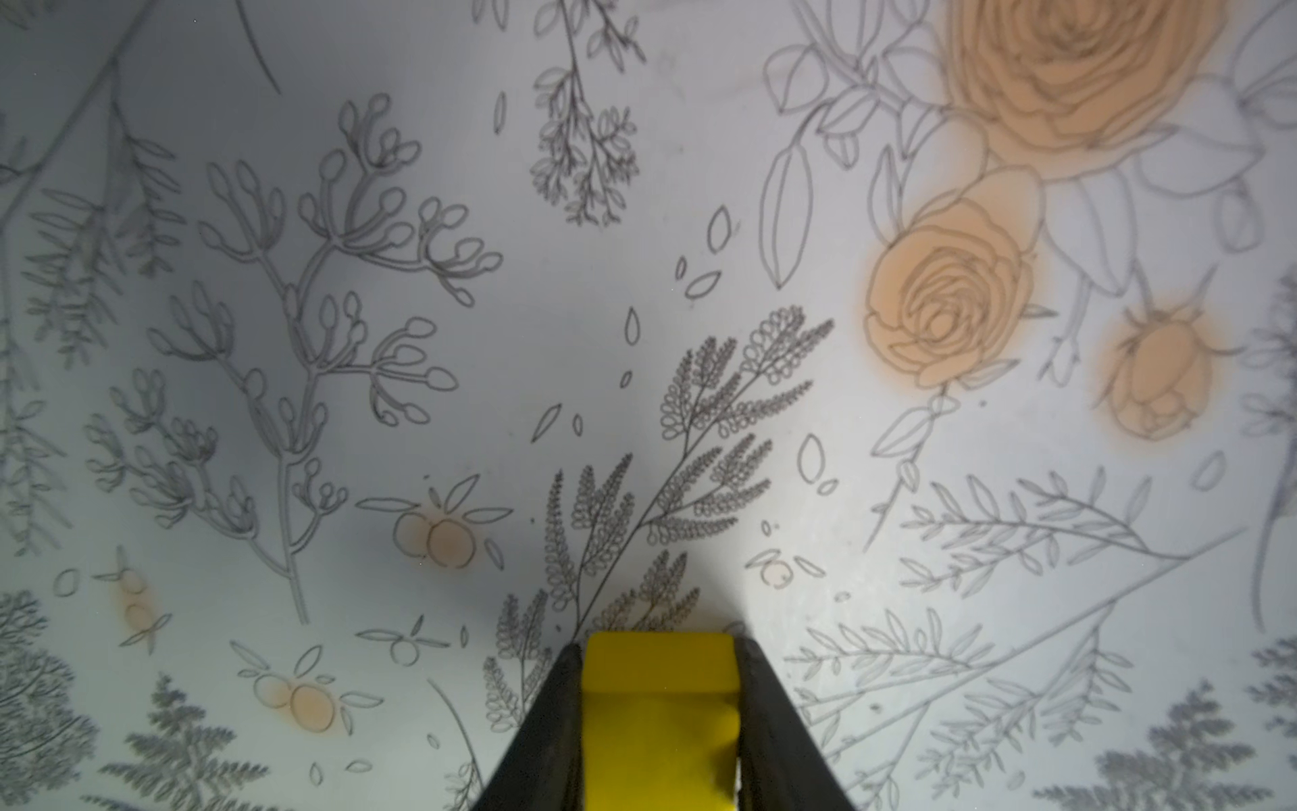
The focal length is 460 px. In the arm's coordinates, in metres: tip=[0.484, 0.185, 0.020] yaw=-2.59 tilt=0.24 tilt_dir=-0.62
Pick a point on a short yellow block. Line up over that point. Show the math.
Short yellow block: pixel (660, 702)
Spot straight below the gripper: (657, 668)
Error right in the image ≈ 0.002 m
Error up in the image ≈ 0.005 m, after correcting for the viewing angle (in raw pixels, the point is below the landing spot)
Image right, in the arm's axes = (cos(yaw), sin(yaw)) = (cos(-2.59), sin(-2.59)) = (-0.852, -0.524)
Image up, in the arm's axes = (-sin(yaw), cos(yaw)) = (0.524, -0.852)
Move = error right × image right + error up × image up = 0.002 × (-0.852, -0.524) + 0.005 × (0.524, -0.852) = (0.001, -0.005) m
Target = tip + move = (0.484, 0.185) + (0.001, -0.005) = (0.485, 0.180) m
Length of the move = √(0.001² + (-0.005)²) = 0.005 m
Lined up before the move (within 0.02 m)? 0.005 < 0.02, so yes
